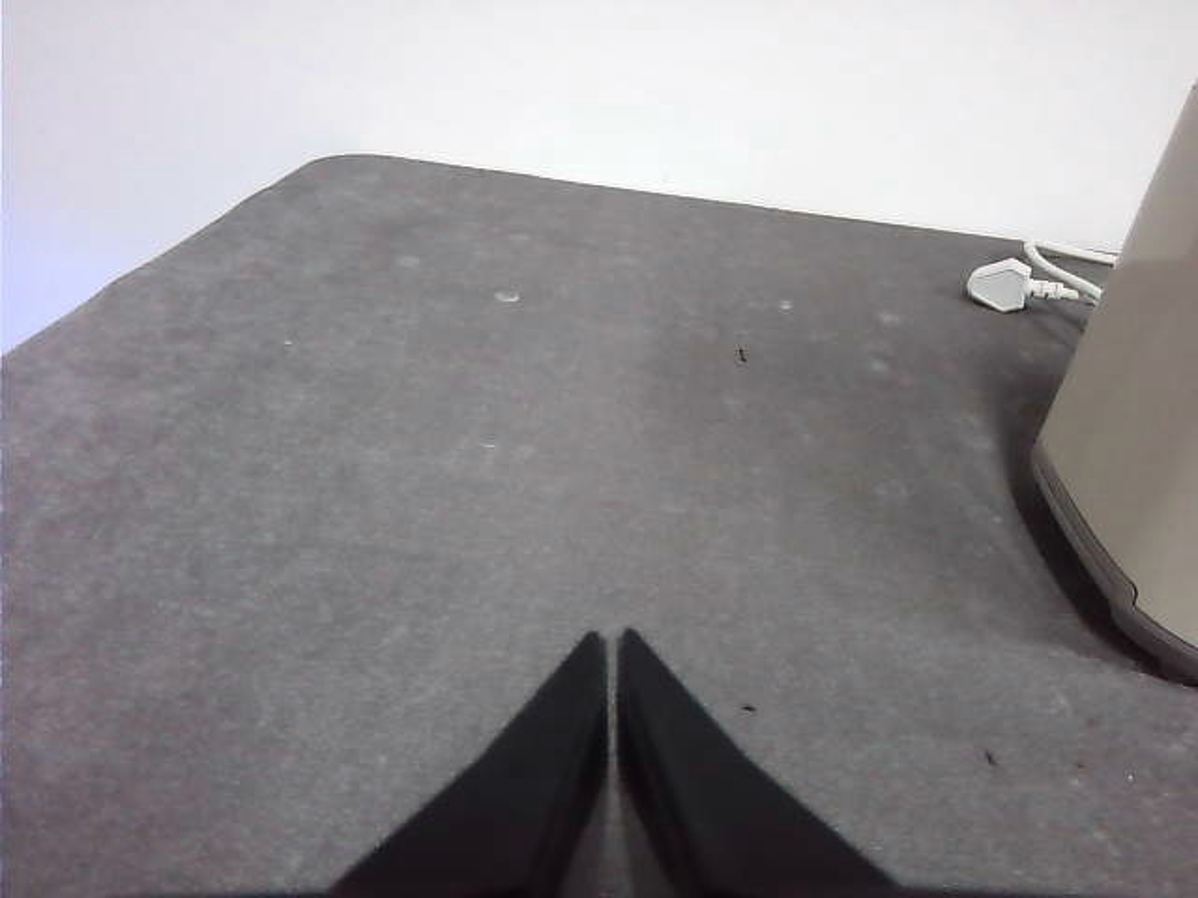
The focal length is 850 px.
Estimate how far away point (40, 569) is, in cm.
29.0
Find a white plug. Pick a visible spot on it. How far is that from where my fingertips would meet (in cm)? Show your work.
Where the fingertips would meet: at (619, 654), depth ~ 12.3 cm
White plug: at (1000, 285), depth ~ 57.1 cm
Ahead = object depth - fingertip depth = 57.1 - 12.3 = 44.8 cm
Right of the fingertips ~ 25.8 cm
Down from the fingertips ~ -14.0 cm
Total distance = sqrt(ahead**2 + right**2 + down**2) = sqrt(44.8**2 + 25.8**2 + (-14.0)**2) = 53.6 cm
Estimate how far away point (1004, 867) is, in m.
0.232
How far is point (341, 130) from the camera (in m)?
0.718
